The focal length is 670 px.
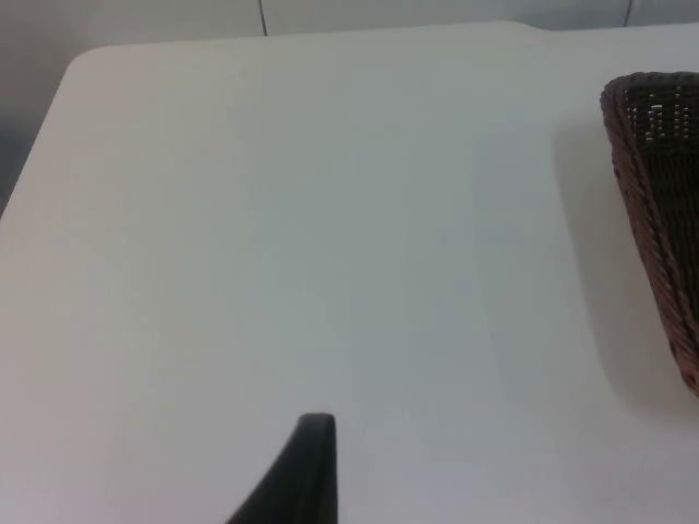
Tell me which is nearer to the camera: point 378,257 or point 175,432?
point 175,432

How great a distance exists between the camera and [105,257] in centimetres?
53.7

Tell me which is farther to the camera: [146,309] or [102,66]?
[102,66]

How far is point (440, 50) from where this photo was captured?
0.71 m

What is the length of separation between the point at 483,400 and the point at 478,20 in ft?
1.55

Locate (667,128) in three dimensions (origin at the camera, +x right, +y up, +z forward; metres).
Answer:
(0.259, 0.120, 0.557)

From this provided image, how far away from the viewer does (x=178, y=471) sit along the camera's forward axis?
16.43 inches

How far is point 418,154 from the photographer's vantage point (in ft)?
1.97

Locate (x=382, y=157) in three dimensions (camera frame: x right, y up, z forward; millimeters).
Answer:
(26, 104, 601)

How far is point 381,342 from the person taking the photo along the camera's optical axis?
1.549ft

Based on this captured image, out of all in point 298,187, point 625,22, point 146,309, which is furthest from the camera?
point 625,22

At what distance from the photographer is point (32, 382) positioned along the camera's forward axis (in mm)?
464

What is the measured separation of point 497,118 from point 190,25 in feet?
1.15

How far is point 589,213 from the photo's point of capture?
544 mm

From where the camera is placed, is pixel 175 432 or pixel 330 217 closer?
pixel 175 432

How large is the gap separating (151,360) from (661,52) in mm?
577

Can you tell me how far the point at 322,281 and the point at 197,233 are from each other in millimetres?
118

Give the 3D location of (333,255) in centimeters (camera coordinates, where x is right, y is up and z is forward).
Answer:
(-1.6, 1.4, 52.7)

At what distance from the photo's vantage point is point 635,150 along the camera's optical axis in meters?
0.48

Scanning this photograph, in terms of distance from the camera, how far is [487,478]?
0.41 m

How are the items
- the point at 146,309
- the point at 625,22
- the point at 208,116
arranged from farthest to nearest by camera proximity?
the point at 625,22 → the point at 208,116 → the point at 146,309

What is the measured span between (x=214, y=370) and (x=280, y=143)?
0.809 ft

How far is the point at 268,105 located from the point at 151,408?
1.103 ft
